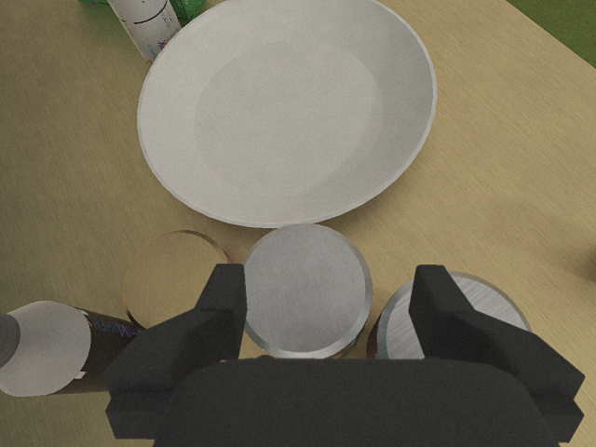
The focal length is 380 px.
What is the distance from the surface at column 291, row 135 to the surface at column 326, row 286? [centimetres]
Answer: 20.2 cm.
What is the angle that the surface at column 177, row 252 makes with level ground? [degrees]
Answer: 0 degrees.
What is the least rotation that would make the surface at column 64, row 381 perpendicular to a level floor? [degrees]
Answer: 0 degrees.
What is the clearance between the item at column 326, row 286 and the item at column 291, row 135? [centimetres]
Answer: 2.7 cm.
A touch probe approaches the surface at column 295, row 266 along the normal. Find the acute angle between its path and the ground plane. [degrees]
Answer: 90 degrees.
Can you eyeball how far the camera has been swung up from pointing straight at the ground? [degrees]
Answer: 23 degrees.
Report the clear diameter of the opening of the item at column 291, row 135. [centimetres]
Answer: 26.5 cm.
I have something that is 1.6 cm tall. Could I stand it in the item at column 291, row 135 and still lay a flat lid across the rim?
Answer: Yep.
